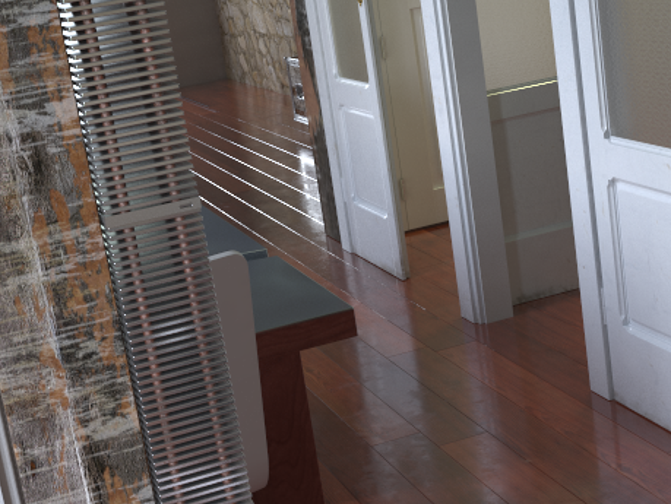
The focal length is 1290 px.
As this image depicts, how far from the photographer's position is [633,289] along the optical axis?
3285mm

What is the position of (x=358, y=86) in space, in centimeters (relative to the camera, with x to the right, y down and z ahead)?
(9, -61, 478)

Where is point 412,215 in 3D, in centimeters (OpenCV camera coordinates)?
(32, -15, 545)

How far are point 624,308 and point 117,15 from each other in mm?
2143

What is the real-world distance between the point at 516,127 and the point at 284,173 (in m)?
2.94

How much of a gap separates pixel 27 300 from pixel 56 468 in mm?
211

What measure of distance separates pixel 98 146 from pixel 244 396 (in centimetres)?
70

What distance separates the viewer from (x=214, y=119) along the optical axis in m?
9.29

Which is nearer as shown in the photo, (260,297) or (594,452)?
(260,297)

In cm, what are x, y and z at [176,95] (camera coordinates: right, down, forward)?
(-18, -18, 148)

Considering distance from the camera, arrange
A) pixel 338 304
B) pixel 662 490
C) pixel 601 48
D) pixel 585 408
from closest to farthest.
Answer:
1. pixel 338 304
2. pixel 662 490
3. pixel 601 48
4. pixel 585 408

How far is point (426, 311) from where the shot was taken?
4434mm

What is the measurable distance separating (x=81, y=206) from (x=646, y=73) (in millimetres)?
1862

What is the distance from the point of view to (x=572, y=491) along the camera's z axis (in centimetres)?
303

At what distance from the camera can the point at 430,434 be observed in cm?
345

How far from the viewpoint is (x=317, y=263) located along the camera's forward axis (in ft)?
17.1

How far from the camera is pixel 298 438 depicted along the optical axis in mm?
2938

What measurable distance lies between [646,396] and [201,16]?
8.56 m

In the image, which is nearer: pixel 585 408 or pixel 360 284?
pixel 585 408

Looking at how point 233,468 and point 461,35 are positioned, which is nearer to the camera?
point 233,468

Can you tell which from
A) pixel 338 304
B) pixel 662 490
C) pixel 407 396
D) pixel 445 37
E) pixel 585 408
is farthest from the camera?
pixel 445 37

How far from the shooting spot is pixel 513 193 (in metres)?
4.30

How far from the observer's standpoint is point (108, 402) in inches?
61.1
